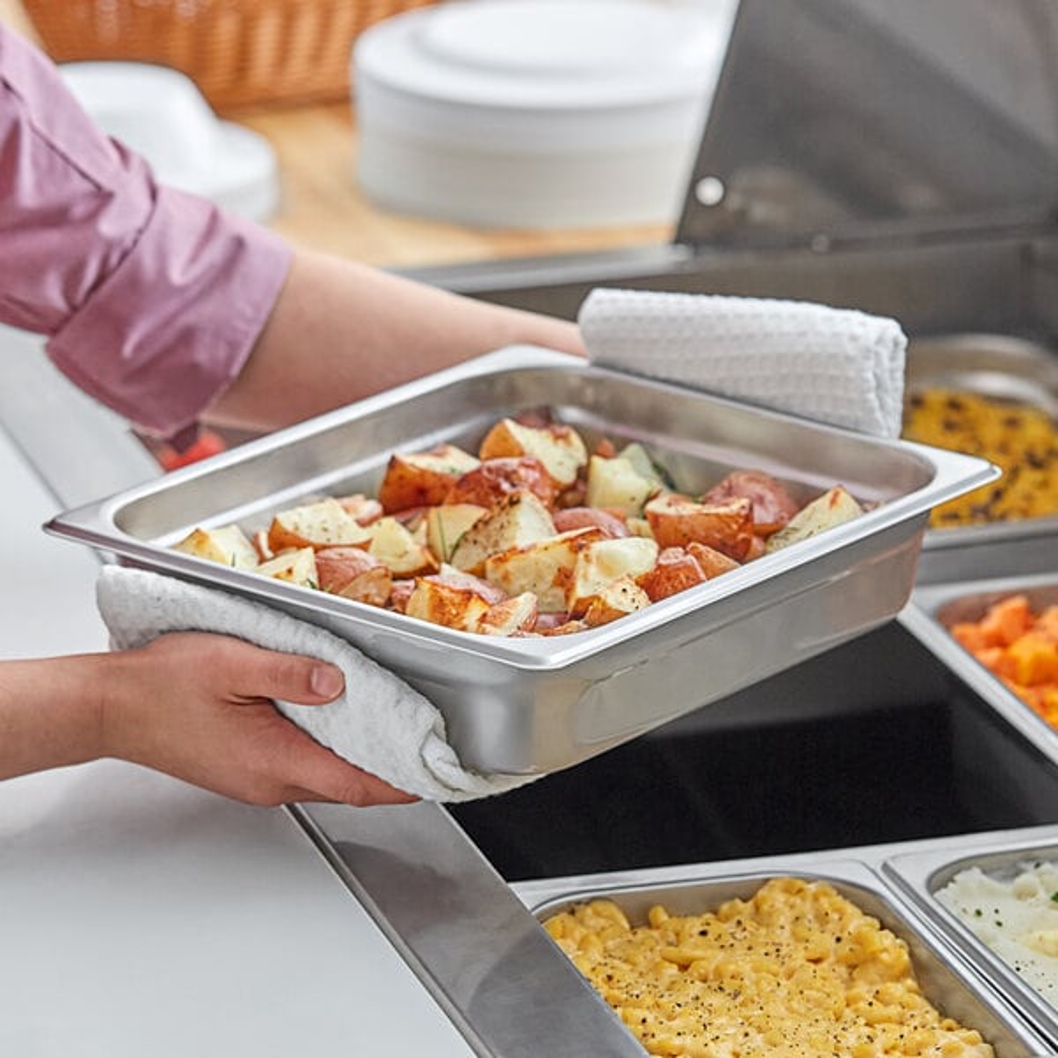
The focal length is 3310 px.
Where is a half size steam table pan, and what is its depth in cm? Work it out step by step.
Location: (612, 656)
Endpoints: (55, 529), (916, 558)
Size in the image = √((916 - 55)² + (558 - 529)²) = 861 px
Real size ≈ 37.6 cm
Distance from the camera = focal length × real size / size in the image = 3310 × 37.6 / 861 = 144.5 cm
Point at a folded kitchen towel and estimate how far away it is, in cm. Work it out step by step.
Location: (337, 725)
Endpoints: (104, 566), (510, 789)
Size in the image = √((510 - 104)² + (789 - 566)²) = 463 px
Real size ≈ 19.4 cm
Distance from the camera = focal length × real size / size in the image = 3310 × 19.4 / 463 = 138.7 cm
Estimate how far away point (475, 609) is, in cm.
138.7
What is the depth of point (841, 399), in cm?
154.5
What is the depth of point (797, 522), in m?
1.489
